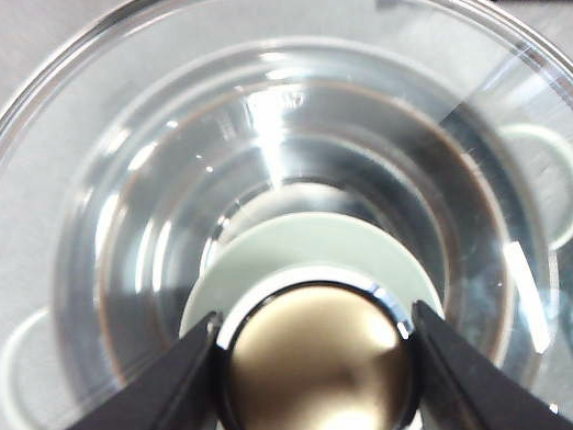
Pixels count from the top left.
Does the point at (235,0) or the point at (100,292) sit farther from the camera? Reply in plain English.
=> Looks like the point at (100,292).
Does the point at (463,425) or the point at (389,364) sit farther from the camera? Reply in plain English.
=> Looks like the point at (389,364).
Does the point at (301,407) or the point at (85,376) sit farther from the camera? Reply in plain English.
=> Looks like the point at (85,376).
Estimate, in the real 3D scene, the distance from the point at (463,425) to the point at (389,364). Reply in plain English.
=> Close to 2.9 centimeters.
How distant is the point at (100,292) from the point at (341,262)? Reply in plain English.
=> It comes to 15.0 centimeters.
From the camera, how far is the point at (341,262)? Reply in plain English.
=> I'd say 12.7 centimeters.
If you measured straight from the point at (235,0) to the point at (301,407) with a ruler, what would you get? Reply in plain English.
=> Just about 13.6 centimeters.
